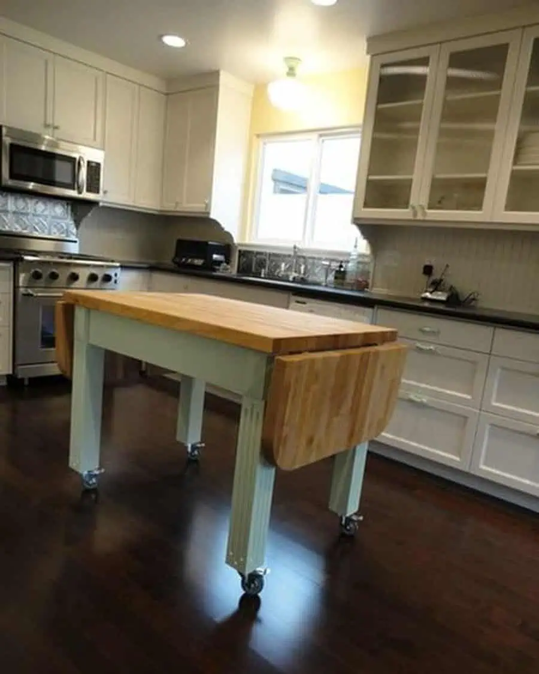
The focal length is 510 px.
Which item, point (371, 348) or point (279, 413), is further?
point (371, 348)

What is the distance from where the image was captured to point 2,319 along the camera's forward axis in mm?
3375

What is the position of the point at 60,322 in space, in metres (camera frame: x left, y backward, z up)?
(0.87, -2.12, 0.06)

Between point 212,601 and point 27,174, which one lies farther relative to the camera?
point 27,174

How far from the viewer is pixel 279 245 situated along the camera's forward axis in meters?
4.20

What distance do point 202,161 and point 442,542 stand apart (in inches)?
133

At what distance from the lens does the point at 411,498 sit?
2.46 metres

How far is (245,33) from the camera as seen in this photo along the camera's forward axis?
3213 mm

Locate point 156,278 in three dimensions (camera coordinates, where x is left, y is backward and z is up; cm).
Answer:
(95, -429, 50)

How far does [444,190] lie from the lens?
2982 mm

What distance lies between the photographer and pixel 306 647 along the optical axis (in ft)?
4.66

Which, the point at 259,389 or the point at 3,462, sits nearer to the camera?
the point at 259,389

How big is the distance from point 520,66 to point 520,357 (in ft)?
4.98

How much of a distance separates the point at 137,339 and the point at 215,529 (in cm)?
81

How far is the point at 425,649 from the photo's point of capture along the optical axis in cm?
146

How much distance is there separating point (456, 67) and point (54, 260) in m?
2.79

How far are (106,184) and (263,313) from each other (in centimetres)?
285

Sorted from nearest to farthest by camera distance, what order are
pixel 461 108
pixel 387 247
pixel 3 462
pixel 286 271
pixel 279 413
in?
pixel 279 413, pixel 3 462, pixel 461 108, pixel 387 247, pixel 286 271

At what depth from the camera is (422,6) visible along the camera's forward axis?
8.77ft

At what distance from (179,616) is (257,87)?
399 cm

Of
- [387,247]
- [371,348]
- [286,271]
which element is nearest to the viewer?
[371,348]

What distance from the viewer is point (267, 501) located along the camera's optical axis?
5.29 ft

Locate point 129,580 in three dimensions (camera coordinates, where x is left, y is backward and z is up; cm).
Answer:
(45, -162, -78)
